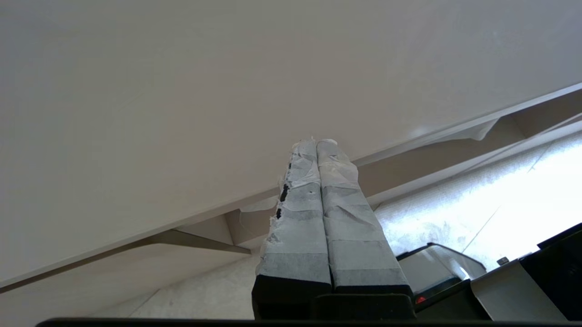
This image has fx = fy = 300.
depth reading for the spot at (117, 173): 209 mm
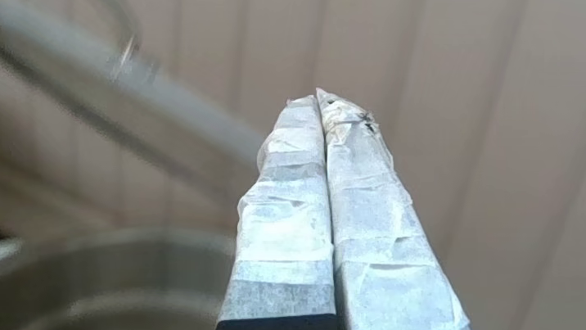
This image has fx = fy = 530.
depth reading for the spot at (200, 223): 598 mm
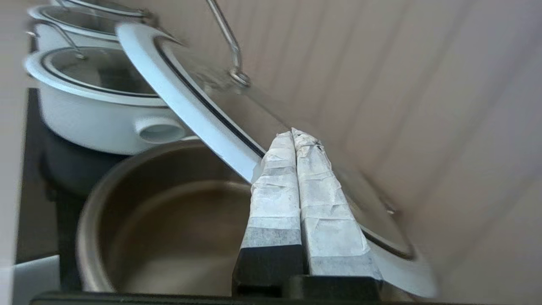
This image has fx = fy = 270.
depth reading for the spot at (496, 267): 306 mm
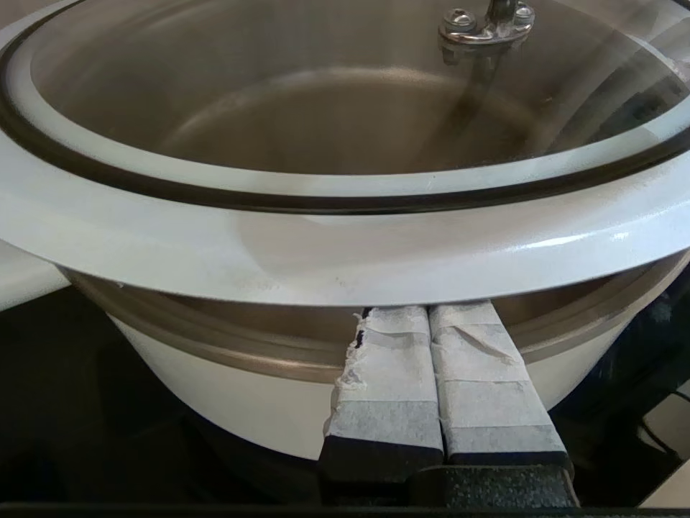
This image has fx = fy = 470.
depth reading for the spot at (6, 479): 237 mm
